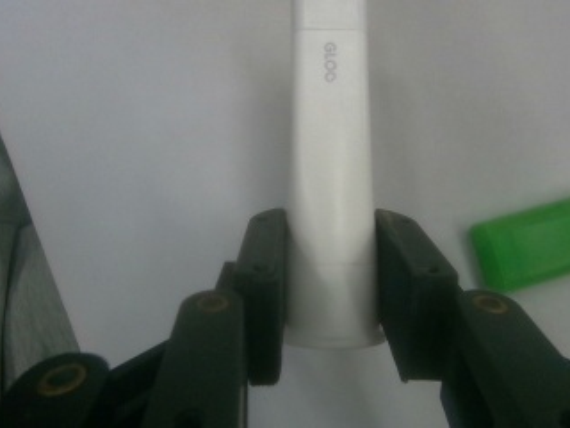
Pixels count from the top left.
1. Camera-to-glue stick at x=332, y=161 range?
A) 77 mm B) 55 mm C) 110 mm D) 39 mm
A
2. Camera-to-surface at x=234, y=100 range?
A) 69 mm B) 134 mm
B
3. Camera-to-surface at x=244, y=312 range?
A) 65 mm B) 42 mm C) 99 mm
A
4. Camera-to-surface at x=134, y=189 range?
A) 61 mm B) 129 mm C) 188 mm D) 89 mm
B
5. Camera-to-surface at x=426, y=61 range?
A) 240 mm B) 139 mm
B
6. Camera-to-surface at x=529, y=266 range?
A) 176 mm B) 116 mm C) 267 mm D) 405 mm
B
